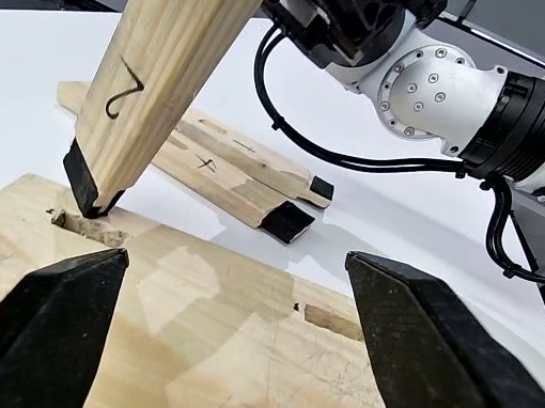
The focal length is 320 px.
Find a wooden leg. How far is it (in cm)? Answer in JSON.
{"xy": [176, 28], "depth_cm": 13.3}
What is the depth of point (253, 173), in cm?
29.4
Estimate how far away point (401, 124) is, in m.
0.237
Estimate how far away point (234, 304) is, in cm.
16.3
